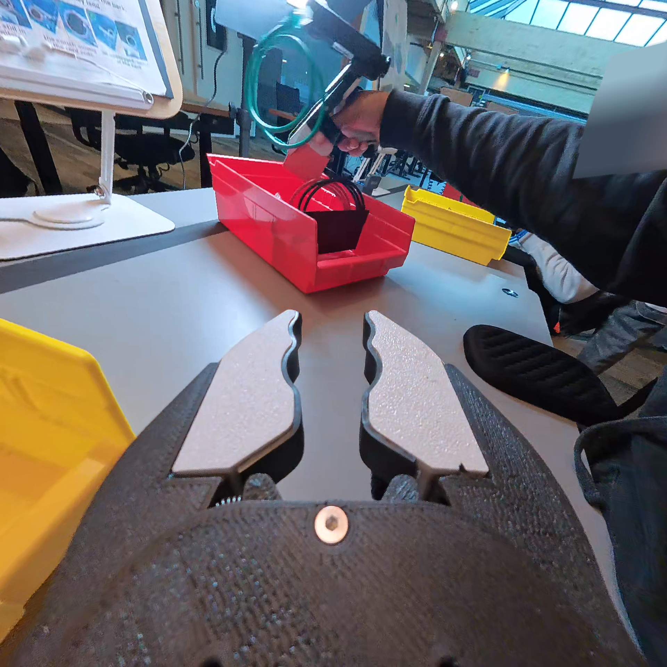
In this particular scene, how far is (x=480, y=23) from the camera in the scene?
498.3 centimetres

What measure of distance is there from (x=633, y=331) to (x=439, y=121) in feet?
2.74

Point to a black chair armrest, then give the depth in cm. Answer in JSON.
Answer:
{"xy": [534, 371], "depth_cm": 34.0}

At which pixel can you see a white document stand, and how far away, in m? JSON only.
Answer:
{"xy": [72, 216], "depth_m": 0.382}

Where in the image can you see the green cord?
[260,79]

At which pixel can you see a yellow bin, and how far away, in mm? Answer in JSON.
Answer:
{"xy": [43, 433], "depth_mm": 153}

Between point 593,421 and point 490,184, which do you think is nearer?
point 593,421

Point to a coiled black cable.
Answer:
(332, 195)

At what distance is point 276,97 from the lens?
119.5cm

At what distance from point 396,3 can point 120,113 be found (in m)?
1.09

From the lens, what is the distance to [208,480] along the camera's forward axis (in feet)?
0.20

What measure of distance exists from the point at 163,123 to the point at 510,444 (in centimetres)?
230.0

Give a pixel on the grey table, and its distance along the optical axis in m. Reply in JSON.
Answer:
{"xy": [180, 306], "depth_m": 0.309}

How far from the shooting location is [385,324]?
11.5 centimetres

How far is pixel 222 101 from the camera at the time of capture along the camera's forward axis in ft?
15.84

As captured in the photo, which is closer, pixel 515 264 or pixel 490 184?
pixel 490 184

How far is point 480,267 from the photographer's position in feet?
2.19

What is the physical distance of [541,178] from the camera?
0.33 meters

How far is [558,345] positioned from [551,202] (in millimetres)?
1123

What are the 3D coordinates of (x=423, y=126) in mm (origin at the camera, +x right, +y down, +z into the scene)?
(125, -287, 387)

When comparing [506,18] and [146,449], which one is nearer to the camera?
[146,449]

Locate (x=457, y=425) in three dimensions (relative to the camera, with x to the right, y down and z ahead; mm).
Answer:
(32, 24, 73)

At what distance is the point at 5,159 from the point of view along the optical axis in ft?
4.58
